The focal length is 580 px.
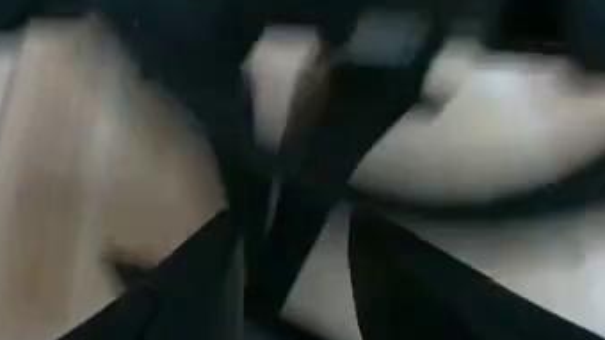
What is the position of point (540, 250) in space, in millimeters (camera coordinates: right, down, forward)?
(82, 28, 211)

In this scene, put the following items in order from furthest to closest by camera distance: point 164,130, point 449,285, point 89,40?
point 89,40
point 164,130
point 449,285

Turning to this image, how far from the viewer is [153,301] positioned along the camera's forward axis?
6.9 cm

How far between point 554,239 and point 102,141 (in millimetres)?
165

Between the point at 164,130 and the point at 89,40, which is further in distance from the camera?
the point at 89,40

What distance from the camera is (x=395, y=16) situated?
0.086 m

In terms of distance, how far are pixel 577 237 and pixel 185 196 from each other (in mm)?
140

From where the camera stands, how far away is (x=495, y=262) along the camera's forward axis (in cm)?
20.4

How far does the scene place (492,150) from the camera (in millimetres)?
235

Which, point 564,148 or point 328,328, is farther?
point 564,148

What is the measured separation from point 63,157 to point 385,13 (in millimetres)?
146

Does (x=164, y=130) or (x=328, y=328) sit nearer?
(x=328, y=328)

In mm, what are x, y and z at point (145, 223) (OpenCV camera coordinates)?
(-52, 17, 185)

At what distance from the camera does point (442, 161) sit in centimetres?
22.7

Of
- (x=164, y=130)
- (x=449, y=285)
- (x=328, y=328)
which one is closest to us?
(x=449, y=285)

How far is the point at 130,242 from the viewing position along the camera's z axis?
0.180 metres

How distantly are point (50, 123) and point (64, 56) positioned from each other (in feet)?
0.119

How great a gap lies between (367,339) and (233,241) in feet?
0.094

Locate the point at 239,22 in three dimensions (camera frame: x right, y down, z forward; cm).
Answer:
(-1.0, -2.3, 8.7)

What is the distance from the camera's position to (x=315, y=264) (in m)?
0.189

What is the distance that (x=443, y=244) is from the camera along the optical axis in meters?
0.204

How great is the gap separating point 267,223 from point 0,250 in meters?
0.085

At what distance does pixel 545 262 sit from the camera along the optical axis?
0.680ft
